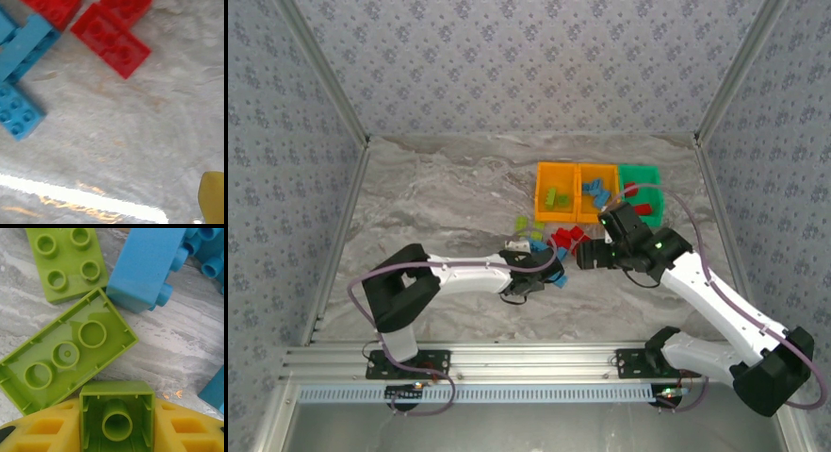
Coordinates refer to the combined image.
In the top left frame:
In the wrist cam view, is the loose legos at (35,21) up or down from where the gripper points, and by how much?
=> 2.2cm up
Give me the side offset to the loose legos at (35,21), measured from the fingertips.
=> 3.6cm to the left
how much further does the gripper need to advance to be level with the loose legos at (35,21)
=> 15.9cm
